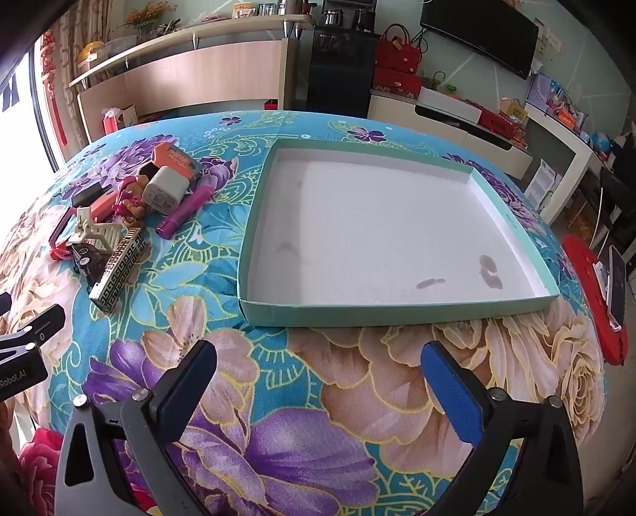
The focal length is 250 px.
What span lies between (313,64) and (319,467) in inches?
54.93

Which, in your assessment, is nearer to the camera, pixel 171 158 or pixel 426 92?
pixel 171 158

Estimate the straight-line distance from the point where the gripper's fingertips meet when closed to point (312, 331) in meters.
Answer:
0.03

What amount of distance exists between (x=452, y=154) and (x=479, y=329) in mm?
358

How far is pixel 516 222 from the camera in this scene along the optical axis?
21.7 cm

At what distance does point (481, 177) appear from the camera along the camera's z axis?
0.28 meters

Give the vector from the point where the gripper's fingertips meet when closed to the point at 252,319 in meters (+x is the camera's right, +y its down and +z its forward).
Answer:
(-0.041, -0.008, 0.016)

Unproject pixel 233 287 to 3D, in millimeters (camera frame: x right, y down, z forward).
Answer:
(-61, 10, 171)

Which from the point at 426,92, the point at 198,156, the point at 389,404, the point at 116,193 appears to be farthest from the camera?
the point at 426,92

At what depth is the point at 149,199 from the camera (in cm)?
19.7

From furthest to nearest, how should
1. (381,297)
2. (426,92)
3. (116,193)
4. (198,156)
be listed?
1. (426,92)
2. (198,156)
3. (116,193)
4. (381,297)

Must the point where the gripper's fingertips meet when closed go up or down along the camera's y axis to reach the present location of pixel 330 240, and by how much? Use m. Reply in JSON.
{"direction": "up", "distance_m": 0.064}

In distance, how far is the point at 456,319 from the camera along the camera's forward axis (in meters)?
0.16

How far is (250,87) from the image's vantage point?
3.638 feet

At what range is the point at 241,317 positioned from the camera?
159 millimetres

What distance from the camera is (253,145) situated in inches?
12.41

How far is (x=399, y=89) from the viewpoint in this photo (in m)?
1.10

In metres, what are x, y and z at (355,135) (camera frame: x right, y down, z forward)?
(0.065, -0.229, 0.357)

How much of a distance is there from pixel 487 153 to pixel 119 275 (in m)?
1.85

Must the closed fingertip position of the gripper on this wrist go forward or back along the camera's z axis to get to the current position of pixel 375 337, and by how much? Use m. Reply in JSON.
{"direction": "forward", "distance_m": 0.028}

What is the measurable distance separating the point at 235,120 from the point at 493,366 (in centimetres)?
50.9

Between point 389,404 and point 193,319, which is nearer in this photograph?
point 389,404

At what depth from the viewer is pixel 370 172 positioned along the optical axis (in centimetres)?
28.6

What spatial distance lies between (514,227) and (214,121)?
517 millimetres

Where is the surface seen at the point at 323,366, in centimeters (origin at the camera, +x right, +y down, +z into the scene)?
(0.4, 5.7, 14.3)

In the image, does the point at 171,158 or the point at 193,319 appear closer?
the point at 193,319

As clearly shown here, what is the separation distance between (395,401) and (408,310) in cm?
5.8
